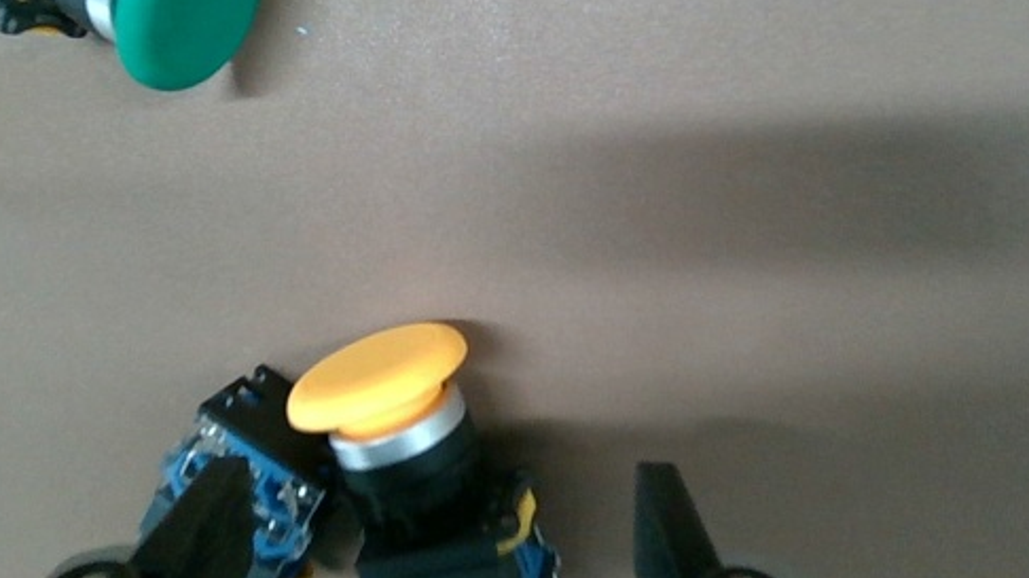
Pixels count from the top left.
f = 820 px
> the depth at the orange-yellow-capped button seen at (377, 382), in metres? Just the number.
0.16
